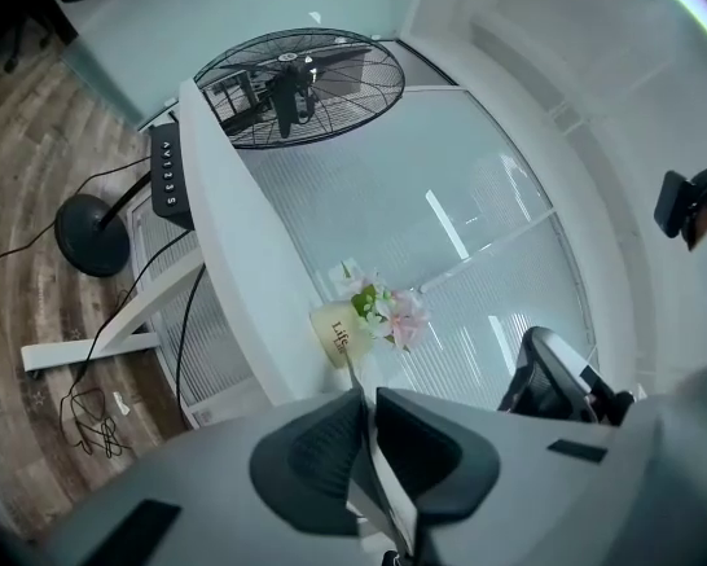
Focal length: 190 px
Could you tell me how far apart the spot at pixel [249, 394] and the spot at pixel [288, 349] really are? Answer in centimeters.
75.5
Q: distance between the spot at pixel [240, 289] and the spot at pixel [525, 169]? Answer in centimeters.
162.1
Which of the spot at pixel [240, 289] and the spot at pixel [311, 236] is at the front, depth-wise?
spot at pixel [240, 289]
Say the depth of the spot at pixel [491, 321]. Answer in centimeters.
77.6
